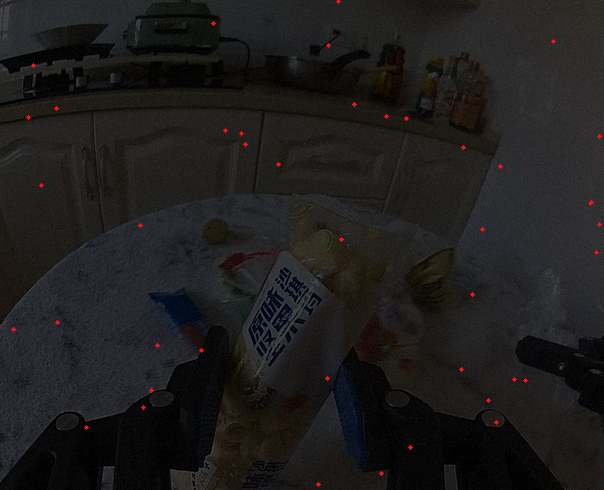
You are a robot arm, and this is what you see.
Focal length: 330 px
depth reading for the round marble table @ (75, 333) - 0.201 m
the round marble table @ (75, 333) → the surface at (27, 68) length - 0.844 m
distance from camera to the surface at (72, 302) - 0.225 m
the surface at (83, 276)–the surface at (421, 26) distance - 1.560 m
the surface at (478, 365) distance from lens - 0.250 m
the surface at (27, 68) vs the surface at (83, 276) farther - the surface at (27, 68)
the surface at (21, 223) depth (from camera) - 0.652 m
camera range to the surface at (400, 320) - 0.252 m
